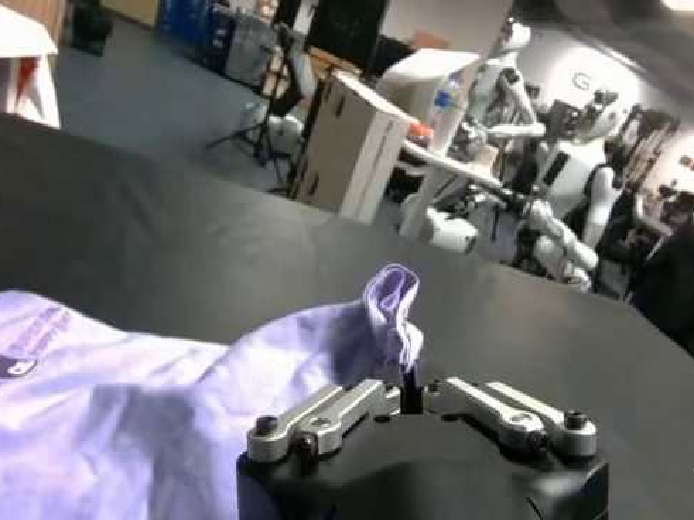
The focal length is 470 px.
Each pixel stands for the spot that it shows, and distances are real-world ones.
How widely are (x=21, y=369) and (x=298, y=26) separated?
9.593 ft

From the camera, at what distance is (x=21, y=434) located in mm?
212

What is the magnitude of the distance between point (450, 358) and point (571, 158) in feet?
6.039

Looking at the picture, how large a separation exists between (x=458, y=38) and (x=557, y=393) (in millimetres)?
6701

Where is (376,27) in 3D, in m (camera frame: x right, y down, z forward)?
(0.130, -0.994, 1.978)

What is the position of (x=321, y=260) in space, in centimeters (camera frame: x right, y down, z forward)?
(-2.6, 0.1, 50.9)

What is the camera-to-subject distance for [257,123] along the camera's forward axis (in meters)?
3.746

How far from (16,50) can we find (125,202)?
0.638 metres

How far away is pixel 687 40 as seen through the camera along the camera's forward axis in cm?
513.6

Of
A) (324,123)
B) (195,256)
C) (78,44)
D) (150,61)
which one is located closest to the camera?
(195,256)

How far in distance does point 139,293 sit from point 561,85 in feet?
22.450

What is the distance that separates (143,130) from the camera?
311.4cm

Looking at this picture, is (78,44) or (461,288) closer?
(461,288)

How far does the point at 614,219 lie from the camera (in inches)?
77.86

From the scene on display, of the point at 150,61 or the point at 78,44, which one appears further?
the point at 150,61

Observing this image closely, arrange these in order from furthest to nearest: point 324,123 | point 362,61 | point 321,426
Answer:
point 362,61, point 324,123, point 321,426

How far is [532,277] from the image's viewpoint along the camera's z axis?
2.445ft

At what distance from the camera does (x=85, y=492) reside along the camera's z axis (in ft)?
0.709

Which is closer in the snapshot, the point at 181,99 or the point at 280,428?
the point at 280,428

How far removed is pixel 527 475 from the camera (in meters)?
0.142

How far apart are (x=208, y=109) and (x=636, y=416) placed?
433.3cm

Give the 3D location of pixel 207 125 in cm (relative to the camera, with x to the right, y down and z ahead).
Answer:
(-109.7, -106.7, 377.7)

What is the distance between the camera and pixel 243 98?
5188mm
